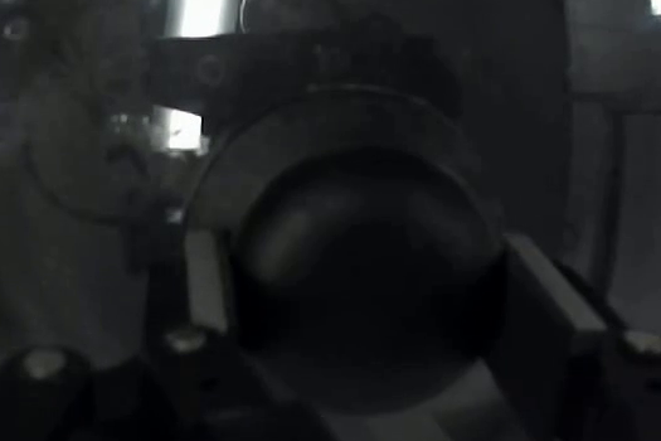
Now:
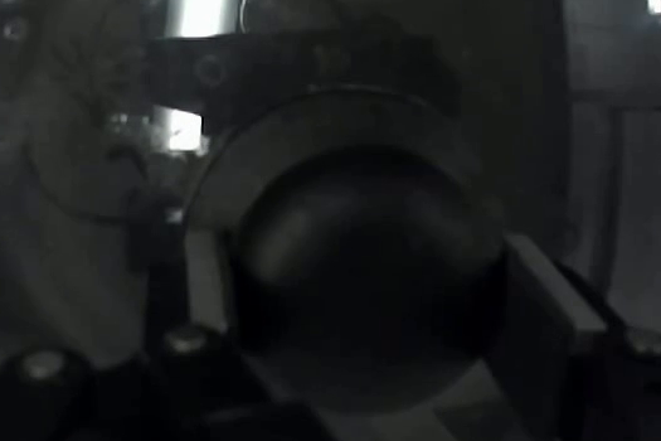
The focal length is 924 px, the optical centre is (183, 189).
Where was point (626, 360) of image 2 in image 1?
on the gripper
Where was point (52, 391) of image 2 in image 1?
on the gripper
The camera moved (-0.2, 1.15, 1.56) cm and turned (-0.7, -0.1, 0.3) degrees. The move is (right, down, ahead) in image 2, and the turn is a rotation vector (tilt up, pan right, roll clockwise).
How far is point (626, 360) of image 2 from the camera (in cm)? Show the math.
In image 1: it moves with the camera, so can't triangulate
Estimated depth ~ 12.3 cm
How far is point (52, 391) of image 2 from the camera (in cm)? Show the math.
In image 1: it moves with the camera, so can't triangulate
Estimated depth ~ 11.2 cm
